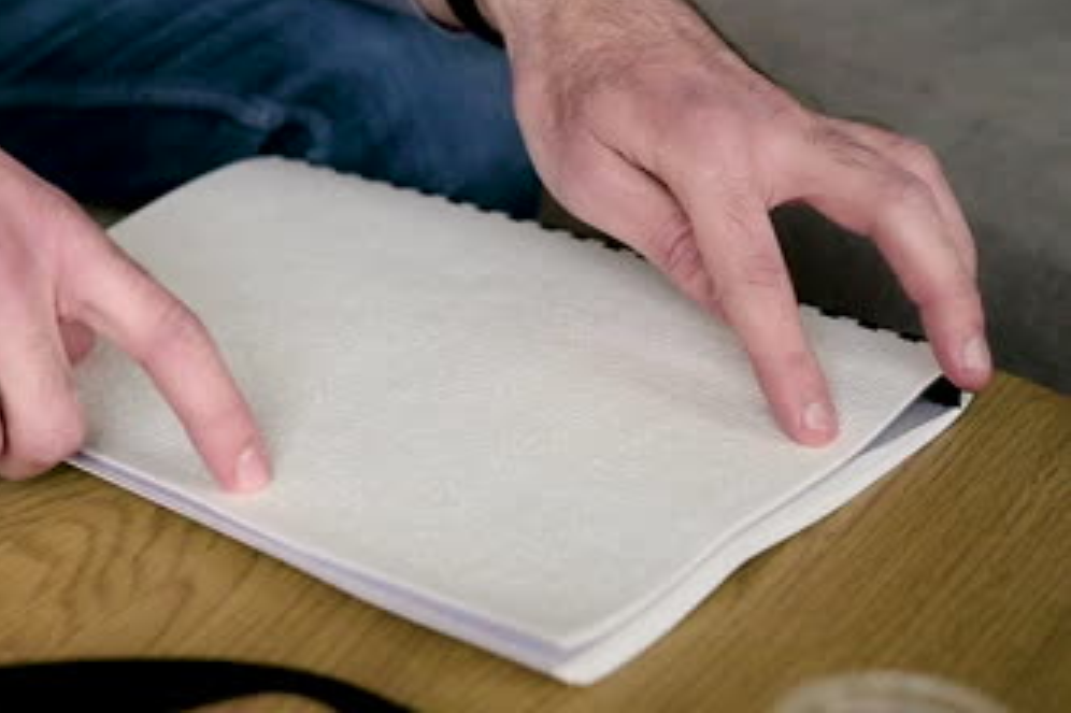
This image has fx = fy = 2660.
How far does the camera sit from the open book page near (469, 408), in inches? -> ~35.2 in
